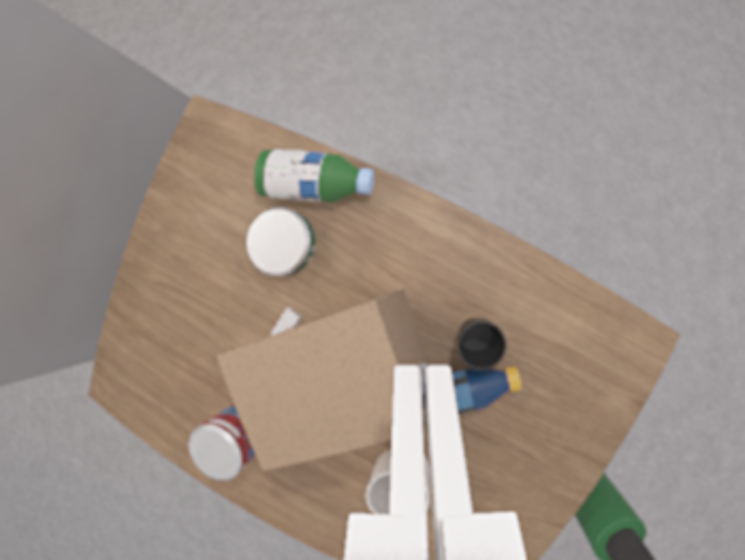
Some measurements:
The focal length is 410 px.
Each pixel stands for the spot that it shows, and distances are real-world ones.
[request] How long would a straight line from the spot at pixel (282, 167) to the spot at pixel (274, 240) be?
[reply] Approximately 90 mm.
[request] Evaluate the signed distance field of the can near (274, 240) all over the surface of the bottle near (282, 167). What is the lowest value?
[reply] Approximately 12 mm.
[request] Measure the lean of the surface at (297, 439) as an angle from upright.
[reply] Approximately 90°.
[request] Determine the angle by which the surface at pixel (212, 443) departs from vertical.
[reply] Approximately 89°.
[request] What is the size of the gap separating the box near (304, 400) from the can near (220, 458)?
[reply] Approximately 100 mm.
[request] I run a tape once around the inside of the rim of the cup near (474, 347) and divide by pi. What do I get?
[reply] Approximately 49 mm.
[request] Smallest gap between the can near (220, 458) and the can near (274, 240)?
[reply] Approximately 180 mm.
